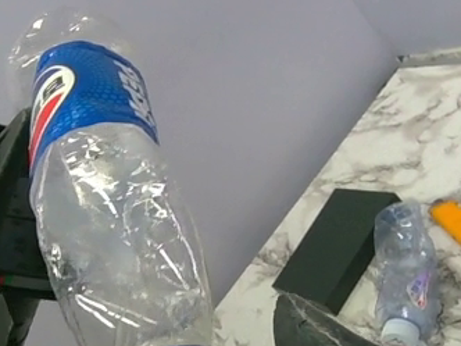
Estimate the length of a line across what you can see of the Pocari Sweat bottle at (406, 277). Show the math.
Actual span ≈ 5.2 cm
Endpoints: (381, 278), (436, 276)
Apparent span = √((436 - 381)² + (278 - 276)²) = 55 px
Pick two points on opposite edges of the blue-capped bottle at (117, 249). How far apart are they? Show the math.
Actual span ≈ 4.1 cm
Endpoints: (49, 271), (194, 226)
Apparent span = √((194 - 49)² + (271 - 226)²) = 152 px
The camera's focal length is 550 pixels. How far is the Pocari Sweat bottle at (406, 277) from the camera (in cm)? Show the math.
Distance = focal length · actual span / apparent span = 550 · 5.2 / 55 = 52.0 cm
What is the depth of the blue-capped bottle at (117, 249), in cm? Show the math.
Distance = focal length · actual span / apparent span = 550 · 4.1 / 152 = 14.8 cm
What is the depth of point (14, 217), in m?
0.264
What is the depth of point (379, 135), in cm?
75.9
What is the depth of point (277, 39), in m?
0.795
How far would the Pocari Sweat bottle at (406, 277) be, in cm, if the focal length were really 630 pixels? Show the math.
Distance = focal length · actual span / apparent span = 630 · 5.2 / 55 = 59.6 cm
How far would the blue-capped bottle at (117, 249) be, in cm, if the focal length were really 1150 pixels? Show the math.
Distance = focal length · actual span / apparent span = 1150 · 4.1 / 152 = 31.0 cm
